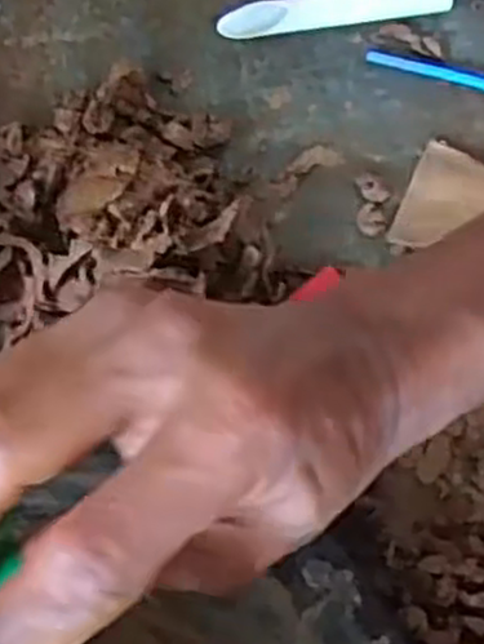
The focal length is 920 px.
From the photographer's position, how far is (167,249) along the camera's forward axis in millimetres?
467

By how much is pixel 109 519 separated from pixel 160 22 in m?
0.451

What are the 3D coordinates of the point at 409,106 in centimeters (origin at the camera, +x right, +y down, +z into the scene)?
(10.4, -13.4, 57.0)

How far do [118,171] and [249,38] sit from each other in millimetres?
143

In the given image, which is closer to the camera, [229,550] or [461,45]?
[229,550]

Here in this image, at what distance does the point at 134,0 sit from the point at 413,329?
40.0 cm

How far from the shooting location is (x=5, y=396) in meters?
0.222

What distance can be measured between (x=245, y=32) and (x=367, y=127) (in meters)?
0.102

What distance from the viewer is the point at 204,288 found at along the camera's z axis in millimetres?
478

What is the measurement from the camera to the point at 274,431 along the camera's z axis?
221 mm

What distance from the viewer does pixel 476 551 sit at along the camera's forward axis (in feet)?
1.548

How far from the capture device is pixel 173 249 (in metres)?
0.468

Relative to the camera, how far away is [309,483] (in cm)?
23.8

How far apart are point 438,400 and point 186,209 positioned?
246mm

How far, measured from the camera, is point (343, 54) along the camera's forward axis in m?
0.584

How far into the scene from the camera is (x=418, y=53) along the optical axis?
1.902 feet

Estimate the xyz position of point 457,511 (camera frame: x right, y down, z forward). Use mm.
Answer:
(106, 92, 480)

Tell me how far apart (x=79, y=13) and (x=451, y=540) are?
1.294 ft

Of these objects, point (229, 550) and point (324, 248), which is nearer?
point (229, 550)

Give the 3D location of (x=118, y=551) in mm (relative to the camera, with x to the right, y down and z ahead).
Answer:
(-27, 49, 204)

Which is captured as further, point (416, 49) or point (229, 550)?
point (416, 49)
